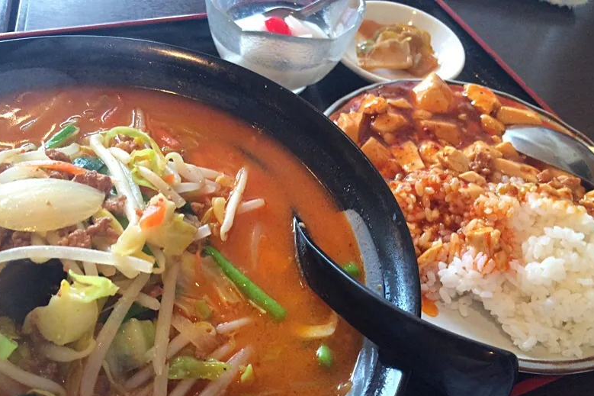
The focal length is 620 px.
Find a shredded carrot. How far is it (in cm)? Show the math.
Pixel: (56, 165)
Opposite edges: (19, 163), (86, 170)
Size in the image = sqrt((86 - 19)^2 + (170 - 163)^2) = 67 px
Real size ≈ 2.3 cm
Distance = focal length * real size / size in the image = 620 * 2.3 / 67 = 21.3 cm
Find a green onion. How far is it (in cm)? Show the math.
Pixel: (247, 286)
Opposite edges: (205, 247), (283, 318)
Size in the image = sqrt((283 - 205)^2 + (318 - 247)^2) = 105 px
Real size ≈ 3.6 cm
Distance = focal length * real size / size in the image = 620 * 3.6 / 105 = 21.3 cm
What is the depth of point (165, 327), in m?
0.195
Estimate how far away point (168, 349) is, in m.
0.194
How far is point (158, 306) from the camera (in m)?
0.196
